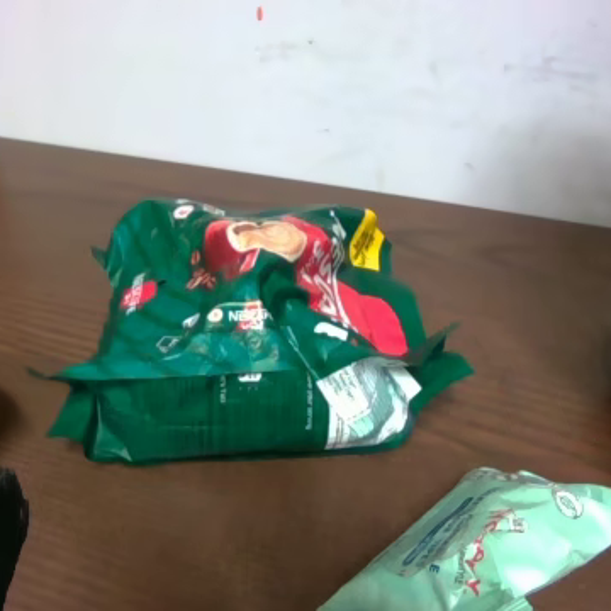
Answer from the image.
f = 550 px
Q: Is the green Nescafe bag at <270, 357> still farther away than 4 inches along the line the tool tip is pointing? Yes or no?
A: Yes.
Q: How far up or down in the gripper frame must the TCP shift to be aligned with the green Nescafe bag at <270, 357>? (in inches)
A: 3 down
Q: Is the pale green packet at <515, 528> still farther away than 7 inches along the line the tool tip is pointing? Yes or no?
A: No.
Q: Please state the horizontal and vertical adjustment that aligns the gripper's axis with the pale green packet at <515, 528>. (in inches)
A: 3 right / 4 down
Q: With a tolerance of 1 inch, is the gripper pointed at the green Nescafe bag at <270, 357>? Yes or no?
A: No.
